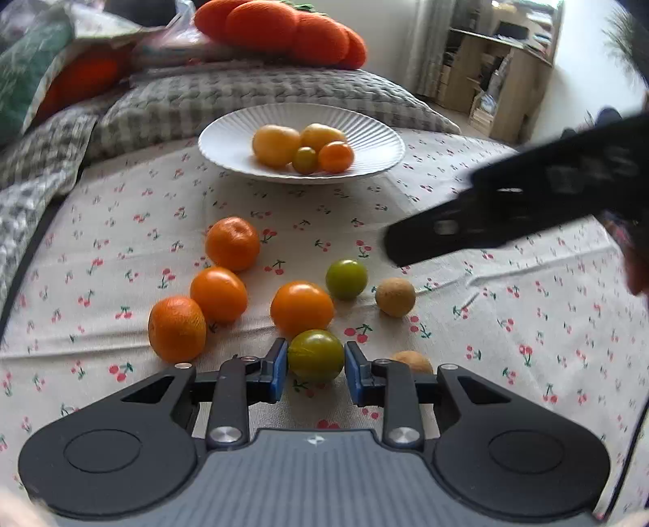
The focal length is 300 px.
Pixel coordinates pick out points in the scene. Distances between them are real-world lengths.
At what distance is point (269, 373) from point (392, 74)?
8.771ft

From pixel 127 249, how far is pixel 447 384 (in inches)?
9.70

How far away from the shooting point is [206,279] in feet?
0.565

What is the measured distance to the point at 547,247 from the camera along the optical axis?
0.891 feet

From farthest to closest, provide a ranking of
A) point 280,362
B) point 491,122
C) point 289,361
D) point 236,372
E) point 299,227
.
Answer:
point 491,122 > point 299,227 > point 289,361 > point 280,362 > point 236,372

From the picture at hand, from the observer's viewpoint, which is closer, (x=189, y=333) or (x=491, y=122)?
(x=189, y=333)

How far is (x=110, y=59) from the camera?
371 millimetres

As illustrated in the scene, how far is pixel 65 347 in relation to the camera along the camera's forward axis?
0.501 ft

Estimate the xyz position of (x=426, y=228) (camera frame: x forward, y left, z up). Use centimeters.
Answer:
(11.1, -4.3, 1.9)

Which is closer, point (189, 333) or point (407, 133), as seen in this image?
point (189, 333)

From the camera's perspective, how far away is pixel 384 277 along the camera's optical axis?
0.716 ft

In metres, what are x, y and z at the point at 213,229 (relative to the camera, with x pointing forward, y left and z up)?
(0.198, 0.070, 0.033)

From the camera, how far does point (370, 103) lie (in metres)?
0.406

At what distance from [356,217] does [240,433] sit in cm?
22.7

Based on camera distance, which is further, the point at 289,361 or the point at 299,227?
the point at 299,227

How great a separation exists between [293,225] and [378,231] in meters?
0.072

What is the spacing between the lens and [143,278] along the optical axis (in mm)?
200

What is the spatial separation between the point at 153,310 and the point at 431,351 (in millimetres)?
168

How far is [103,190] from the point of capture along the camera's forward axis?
10.86 inches

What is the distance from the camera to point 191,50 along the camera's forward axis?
0.443 meters

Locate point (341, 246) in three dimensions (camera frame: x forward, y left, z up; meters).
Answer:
(0.237, -0.021, 0.025)

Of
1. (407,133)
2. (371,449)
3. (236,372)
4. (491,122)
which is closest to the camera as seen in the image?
(371,449)

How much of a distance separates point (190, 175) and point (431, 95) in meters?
2.429
